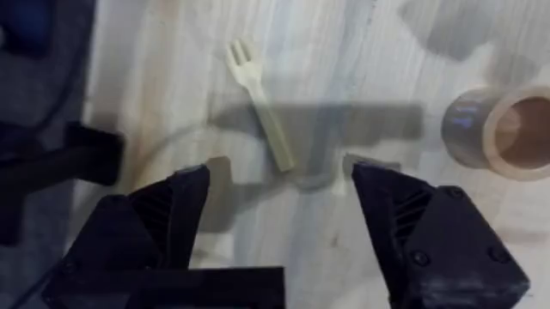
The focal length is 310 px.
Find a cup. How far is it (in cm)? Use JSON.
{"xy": [504, 129], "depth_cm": 23.1}
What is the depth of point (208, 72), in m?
0.257
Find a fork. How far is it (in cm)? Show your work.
Position in the image: (260, 102)
Endpoints: (232, 41), (289, 170)
Size in pixels = sqrt((289 - 232)^2 + (170 - 41)^2) = 141 px
True size: about 11.4 cm
Depth = focal length * true size / size in pixels = 310 * 11.4 / 141 = 25.1 cm
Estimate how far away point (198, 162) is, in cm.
27.0
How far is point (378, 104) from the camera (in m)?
0.249
